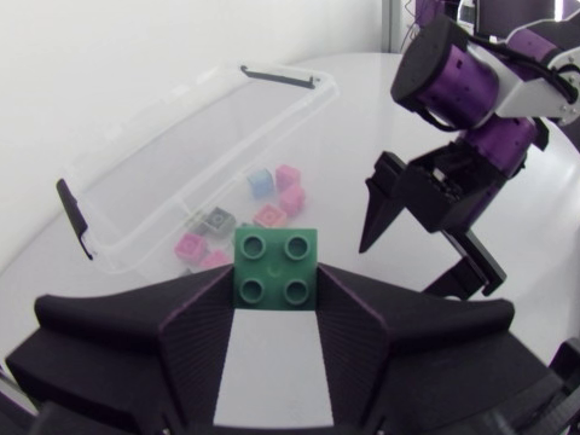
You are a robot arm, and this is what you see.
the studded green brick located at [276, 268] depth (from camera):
9.9 cm.
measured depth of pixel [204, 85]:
32.8 cm.
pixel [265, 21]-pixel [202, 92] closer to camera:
Pixel [202, 92].
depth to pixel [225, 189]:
19.3 cm.
